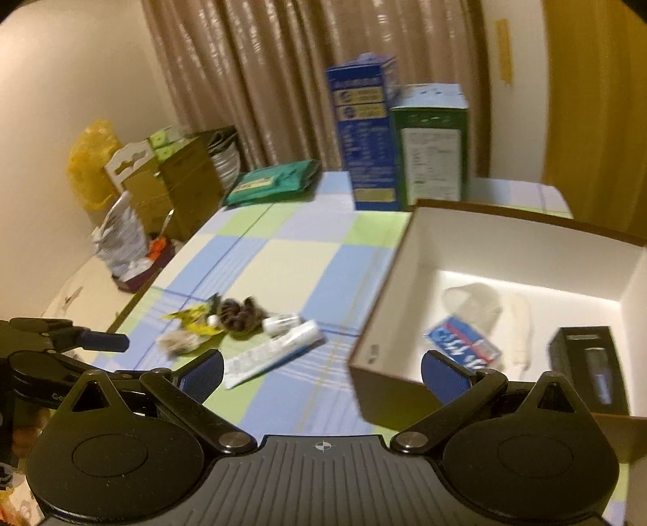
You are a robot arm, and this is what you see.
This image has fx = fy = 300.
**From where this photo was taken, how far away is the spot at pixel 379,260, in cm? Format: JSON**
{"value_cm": 46.3}

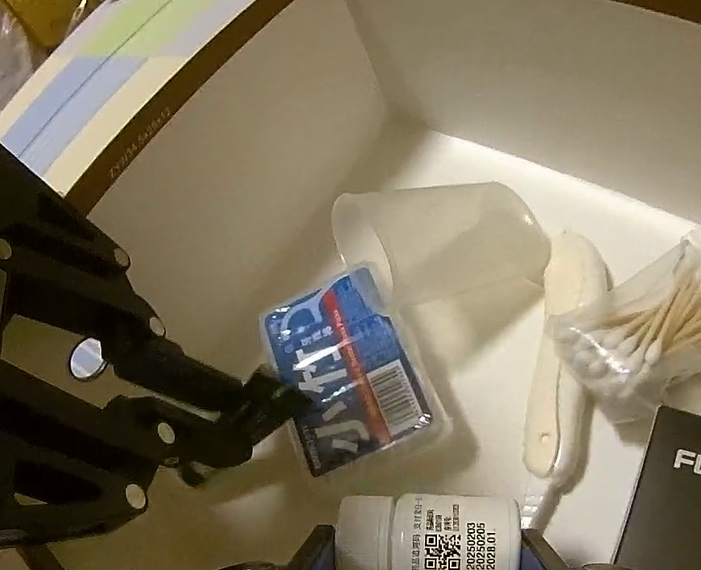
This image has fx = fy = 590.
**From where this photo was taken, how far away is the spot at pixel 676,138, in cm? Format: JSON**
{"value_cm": 20.7}

